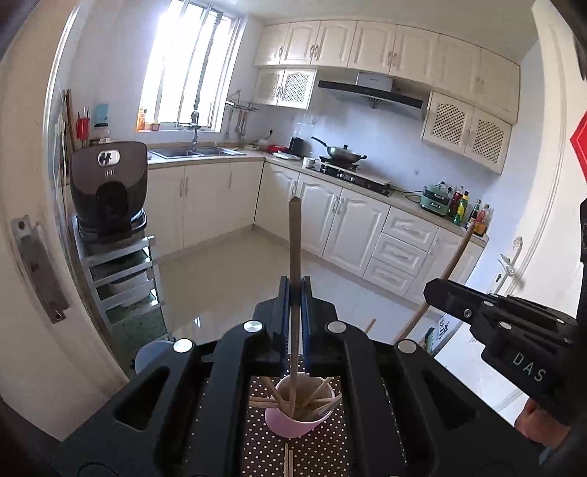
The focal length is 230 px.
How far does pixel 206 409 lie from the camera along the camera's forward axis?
41 millimetres

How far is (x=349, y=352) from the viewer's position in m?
0.065

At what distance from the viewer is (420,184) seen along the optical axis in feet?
6.119

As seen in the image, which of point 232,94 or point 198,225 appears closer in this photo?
point 198,225

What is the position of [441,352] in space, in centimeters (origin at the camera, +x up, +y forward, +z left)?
(-52.2, 68.8, -60.8)

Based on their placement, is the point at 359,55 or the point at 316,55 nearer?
the point at 359,55

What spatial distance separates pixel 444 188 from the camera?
1735 millimetres

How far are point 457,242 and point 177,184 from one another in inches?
80.06

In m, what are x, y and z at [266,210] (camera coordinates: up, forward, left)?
(0.160, 2.222, 0.283)

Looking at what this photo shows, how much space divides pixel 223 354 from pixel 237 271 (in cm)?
169.2

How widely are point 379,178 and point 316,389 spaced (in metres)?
1.954

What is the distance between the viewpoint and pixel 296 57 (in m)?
1.773

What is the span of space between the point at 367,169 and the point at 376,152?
0.634ft

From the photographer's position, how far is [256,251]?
6.576ft

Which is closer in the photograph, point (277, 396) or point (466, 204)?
point (277, 396)

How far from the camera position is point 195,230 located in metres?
1.696

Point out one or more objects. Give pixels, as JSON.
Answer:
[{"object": "pink cup", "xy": [294, 426]}, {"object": "chopstick", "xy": [294, 257]}, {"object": "dotted cloth", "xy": [264, 451]}]

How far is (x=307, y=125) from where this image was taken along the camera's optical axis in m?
2.327
